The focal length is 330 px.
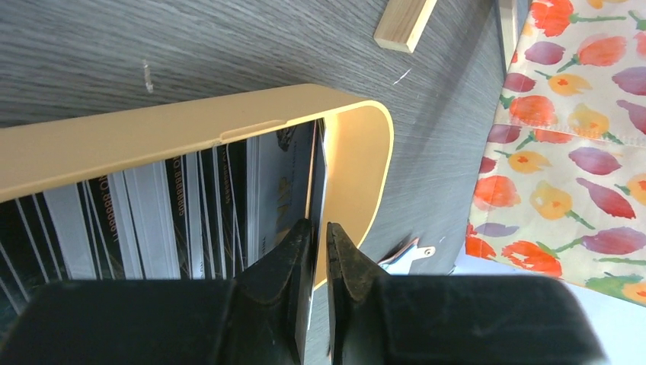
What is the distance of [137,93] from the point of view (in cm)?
11.1

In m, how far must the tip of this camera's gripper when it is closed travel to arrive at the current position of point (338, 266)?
0.062

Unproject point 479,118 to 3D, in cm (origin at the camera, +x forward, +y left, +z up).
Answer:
(46.9, -22.4, 9.5)

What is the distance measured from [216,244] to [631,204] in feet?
0.900

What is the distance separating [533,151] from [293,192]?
0.200 meters

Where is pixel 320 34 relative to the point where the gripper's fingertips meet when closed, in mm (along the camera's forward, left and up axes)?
(15, -1, 93)

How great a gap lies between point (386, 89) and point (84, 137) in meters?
0.194

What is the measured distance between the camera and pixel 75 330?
0.031 meters

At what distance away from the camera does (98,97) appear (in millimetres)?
103

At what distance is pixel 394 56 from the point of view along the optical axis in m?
0.226

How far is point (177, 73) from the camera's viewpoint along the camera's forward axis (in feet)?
0.389

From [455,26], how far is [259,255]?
254mm

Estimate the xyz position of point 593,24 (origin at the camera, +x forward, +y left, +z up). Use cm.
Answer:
(25.1, -20.8, 12.3)

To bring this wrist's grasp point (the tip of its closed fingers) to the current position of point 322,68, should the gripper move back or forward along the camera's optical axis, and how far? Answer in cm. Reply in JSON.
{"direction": "forward", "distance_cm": 2.7}

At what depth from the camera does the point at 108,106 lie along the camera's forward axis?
0.347 feet

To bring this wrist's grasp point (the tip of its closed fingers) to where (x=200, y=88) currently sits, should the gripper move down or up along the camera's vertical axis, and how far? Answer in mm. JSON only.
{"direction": "up", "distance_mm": 55}

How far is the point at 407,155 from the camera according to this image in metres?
0.317

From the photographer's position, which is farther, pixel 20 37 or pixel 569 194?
pixel 569 194

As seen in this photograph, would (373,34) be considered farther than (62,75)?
Yes

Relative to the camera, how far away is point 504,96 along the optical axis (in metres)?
0.268

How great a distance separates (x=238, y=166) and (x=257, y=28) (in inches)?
2.31

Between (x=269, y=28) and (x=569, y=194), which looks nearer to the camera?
(x=269, y=28)

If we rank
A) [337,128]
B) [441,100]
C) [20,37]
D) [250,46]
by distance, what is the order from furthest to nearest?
[441,100] → [337,128] → [250,46] → [20,37]

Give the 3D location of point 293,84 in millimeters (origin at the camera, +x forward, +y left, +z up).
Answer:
(157, 14, 48)

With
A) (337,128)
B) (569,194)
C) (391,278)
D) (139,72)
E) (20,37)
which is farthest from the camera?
(569,194)

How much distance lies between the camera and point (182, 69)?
11.9cm

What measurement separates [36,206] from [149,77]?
0.053m
